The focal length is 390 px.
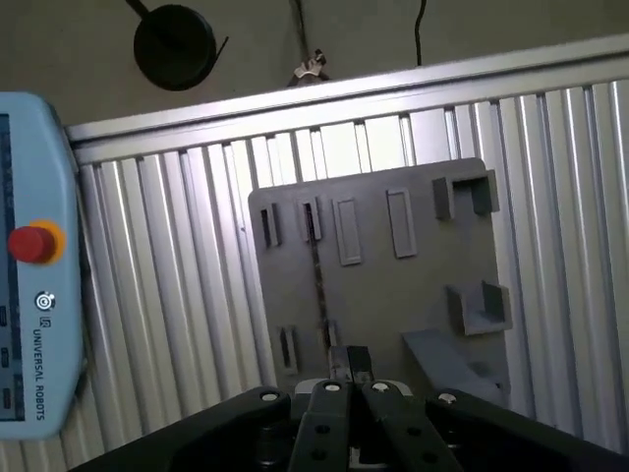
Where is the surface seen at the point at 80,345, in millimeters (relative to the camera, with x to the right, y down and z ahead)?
(-202, 91, 330)

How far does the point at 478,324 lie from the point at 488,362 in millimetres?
56

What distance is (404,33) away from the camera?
43.19 inches

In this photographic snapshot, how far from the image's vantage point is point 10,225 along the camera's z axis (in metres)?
0.321

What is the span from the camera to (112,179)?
1.138 feet

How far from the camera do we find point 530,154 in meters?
0.337

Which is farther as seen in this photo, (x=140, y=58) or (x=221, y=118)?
(x=140, y=58)

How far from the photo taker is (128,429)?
36.3 centimetres

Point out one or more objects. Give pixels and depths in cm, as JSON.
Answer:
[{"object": "grey plastic tray", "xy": [393, 296], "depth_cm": 34.1}]

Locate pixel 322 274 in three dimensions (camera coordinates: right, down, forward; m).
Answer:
(0.007, 0.030, 0.341)

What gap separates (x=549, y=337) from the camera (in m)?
0.346

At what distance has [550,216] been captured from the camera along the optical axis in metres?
0.340

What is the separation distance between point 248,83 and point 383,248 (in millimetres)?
950

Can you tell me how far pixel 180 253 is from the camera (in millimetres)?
351

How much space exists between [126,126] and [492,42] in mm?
1107

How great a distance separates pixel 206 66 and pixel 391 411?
1191 millimetres

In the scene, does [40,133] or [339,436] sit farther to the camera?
[40,133]

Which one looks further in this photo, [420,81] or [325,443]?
[420,81]
